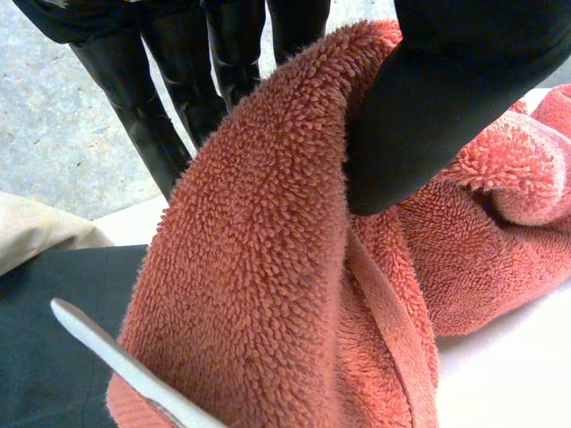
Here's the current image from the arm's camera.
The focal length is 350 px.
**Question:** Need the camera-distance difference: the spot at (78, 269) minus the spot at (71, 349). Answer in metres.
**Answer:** About 0.038 metres.

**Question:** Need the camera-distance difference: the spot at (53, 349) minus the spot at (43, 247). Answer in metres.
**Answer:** About -0.035 metres.

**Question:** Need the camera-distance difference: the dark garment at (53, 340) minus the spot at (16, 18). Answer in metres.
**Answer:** About -0.288 metres.

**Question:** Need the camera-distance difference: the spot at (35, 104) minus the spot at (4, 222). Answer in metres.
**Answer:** About 0.314 metres.

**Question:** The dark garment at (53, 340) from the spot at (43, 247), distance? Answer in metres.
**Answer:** About 0.070 metres.

